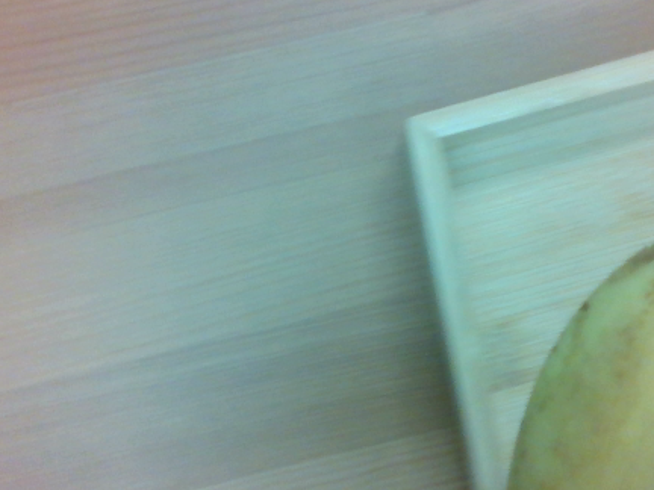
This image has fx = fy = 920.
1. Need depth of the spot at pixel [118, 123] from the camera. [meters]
0.313 m
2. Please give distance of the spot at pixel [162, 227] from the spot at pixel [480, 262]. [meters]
0.107 m
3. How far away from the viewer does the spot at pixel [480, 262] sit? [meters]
0.302 m
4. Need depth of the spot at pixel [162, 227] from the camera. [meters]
0.310 m
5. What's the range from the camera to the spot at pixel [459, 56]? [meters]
0.311 m
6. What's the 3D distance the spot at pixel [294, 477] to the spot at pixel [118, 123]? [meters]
0.132 m
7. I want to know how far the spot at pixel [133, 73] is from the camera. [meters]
0.314 m
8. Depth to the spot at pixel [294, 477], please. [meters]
0.303 m
